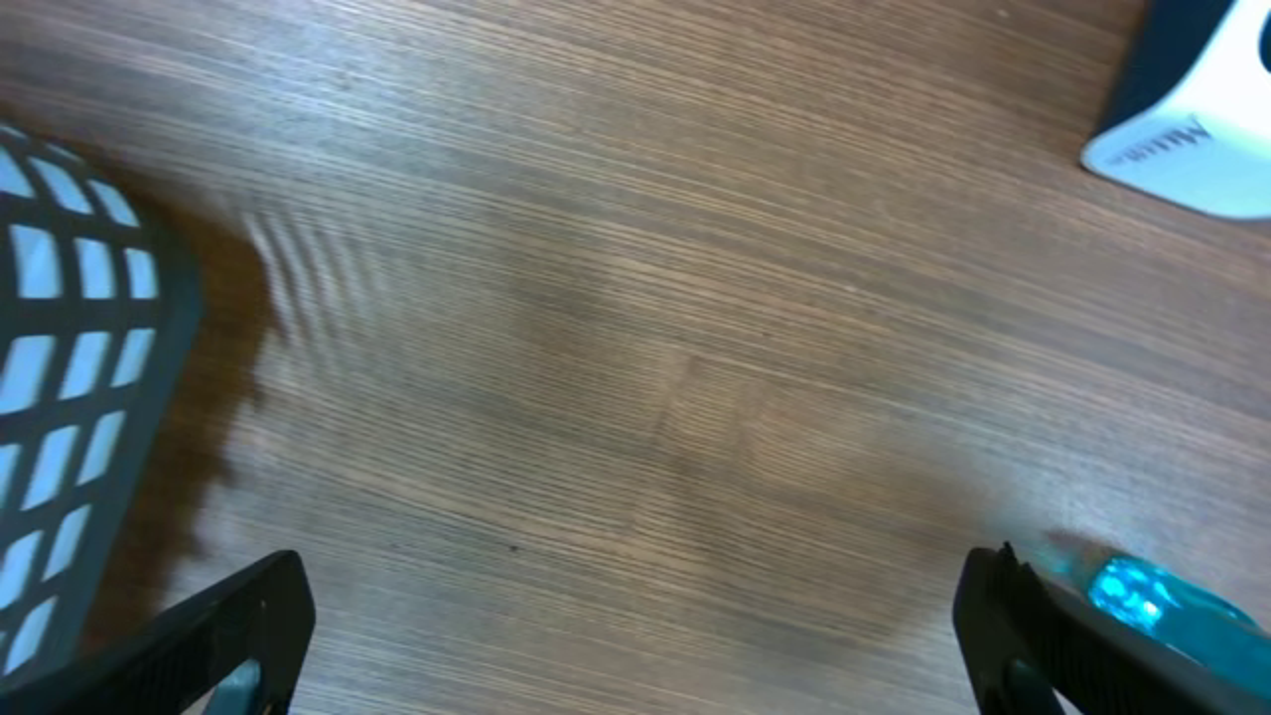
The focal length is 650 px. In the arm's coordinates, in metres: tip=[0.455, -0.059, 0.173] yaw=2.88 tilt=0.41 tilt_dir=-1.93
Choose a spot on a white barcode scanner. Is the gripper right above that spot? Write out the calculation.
White barcode scanner: pixel (1180, 145)
Going straight down, the gripper lands at: (614, 414)
Offset right in the image ≈ 0.213 m
Offset up in the image ≈ 0.110 m
Image right, in the arm's axes = (cos(yaw), sin(yaw)) = (cos(2.88), sin(2.88)) = (-0.966, 0.259)
Image up, in the arm's axes = (-sin(yaw), cos(yaw)) = (-0.259, -0.966)
Move = offset right * image right + offset up * image up = 0.213 * (-0.966, 0.259) + 0.110 * (-0.259, -0.966) = (-0.234, -0.051) m
Goal = tip + move = (0.455, -0.059) + (-0.234, -0.051) = (0.221, -0.110) m
Distance to move = sqrt((-0.234)^2 + (-0.051)^2) = 0.239 m
Lined up (within 0.02 m)? 0.239 >= 0.02, so no
